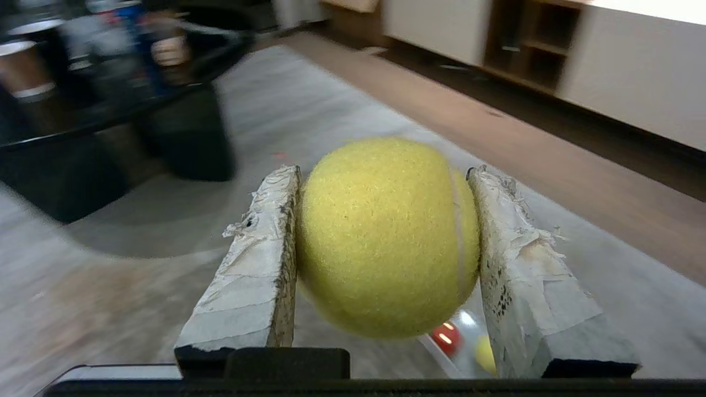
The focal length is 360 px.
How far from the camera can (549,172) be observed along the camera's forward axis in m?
1.11

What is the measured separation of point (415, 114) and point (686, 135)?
0.86 meters

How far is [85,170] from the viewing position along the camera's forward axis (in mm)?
1047

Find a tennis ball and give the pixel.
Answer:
[386,237]

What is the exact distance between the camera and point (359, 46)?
6.177ft

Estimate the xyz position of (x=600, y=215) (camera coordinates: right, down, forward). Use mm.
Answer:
(680, 35, 972)

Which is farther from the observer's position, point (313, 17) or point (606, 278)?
point (313, 17)

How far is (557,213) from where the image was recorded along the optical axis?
984mm

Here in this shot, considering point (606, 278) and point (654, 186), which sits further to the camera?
point (654, 186)

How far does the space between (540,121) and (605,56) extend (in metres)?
0.30

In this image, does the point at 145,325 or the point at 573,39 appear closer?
the point at 145,325

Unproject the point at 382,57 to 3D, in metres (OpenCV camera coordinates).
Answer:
(0.143, -0.740, 1.795)

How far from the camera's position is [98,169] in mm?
1070

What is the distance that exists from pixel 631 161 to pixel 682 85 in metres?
0.24

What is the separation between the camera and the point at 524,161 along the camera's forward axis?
1.16m

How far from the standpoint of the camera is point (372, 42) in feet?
6.18

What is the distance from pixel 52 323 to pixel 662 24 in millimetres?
1737

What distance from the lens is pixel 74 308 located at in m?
0.89
